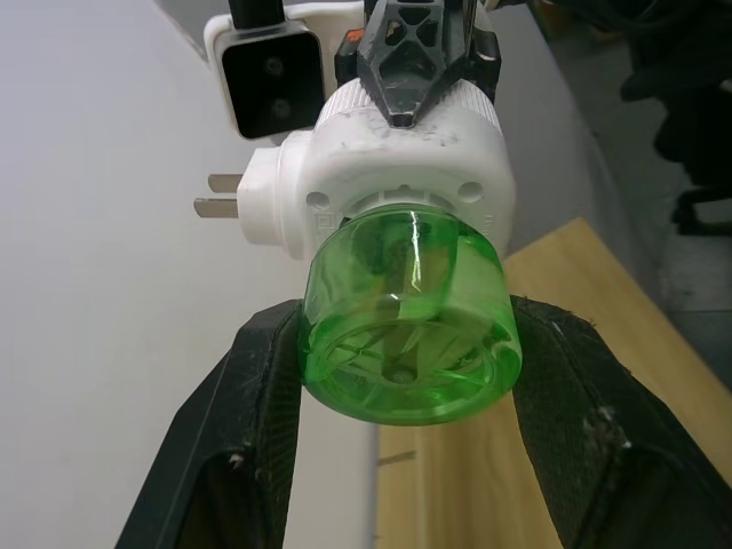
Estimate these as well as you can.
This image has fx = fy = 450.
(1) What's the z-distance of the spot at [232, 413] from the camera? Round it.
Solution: Approximately 6 cm.
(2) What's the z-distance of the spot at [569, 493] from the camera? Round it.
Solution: Approximately 7 cm.
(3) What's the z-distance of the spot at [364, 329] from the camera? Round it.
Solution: Approximately 8 cm.
